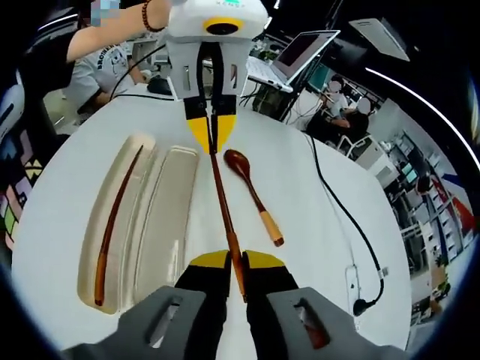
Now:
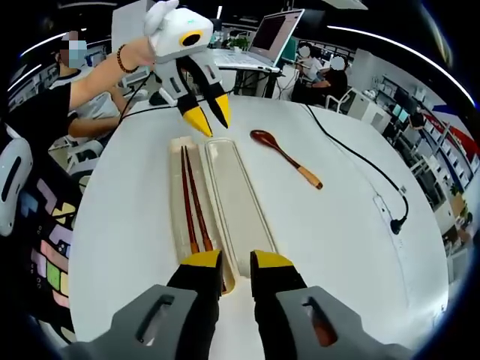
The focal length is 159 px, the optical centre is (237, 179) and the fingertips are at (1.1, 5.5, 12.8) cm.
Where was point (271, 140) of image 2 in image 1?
[245, 169]
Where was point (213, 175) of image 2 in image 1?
[156, 189]
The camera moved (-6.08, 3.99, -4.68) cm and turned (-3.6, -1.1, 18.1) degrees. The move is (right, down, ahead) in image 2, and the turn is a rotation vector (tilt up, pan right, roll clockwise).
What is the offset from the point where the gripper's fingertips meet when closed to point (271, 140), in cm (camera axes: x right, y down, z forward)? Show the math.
Same point in image 1: (245, 169)
Lens distortion: too large to triangulate
Depth by eye ≈ 30.6 cm
Right of the camera ≈ 6.9 cm
Down from the camera ≈ -7.9 cm
Offset = (right, down, depth) − fingertips = (6.9, -7.9, 30.6) − (1.1, 5.5, 12.8) = (5.8, -13.4, 17.8) cm
Would closing now pinch that exact spot? no
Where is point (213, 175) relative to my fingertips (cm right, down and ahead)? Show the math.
Same point in image 1: (156, 189)
Lens distortion: too large to triangulate
Depth by eye ≈ 23.7 cm
Right of the camera = (x − centre x) × depth / focal length = (213 − 237) × 23.7 / 159 = -3.6 cm
Down from the camera = (y − centre y) × depth / focal length = (175 − 179) × 23.7 / 159 = -0.6 cm
Offset = (right, down, depth) − fingertips = (-3.6, -0.6, 23.7) − (1.1, 5.5, 12.8) = (-4.7, -6.1, 10.9) cm
Would closing now pinch that exact spot? no
